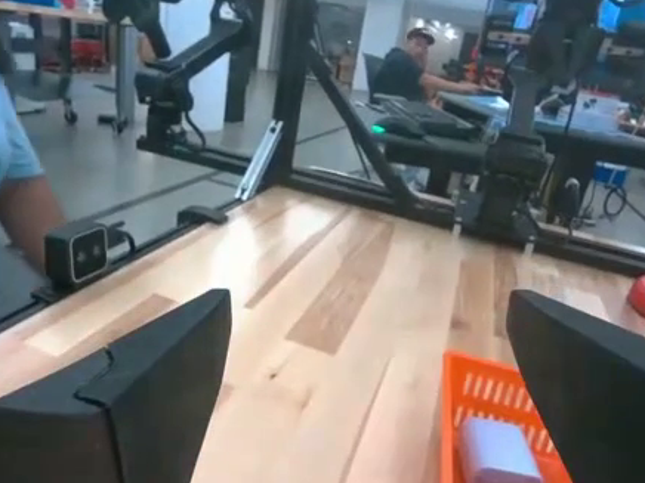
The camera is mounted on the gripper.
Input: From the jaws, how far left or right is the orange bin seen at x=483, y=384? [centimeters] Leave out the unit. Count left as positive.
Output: -9.5
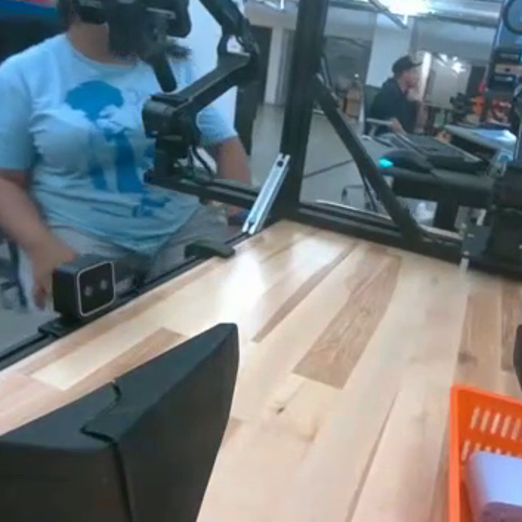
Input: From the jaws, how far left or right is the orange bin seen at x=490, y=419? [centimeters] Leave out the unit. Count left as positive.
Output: -9.5
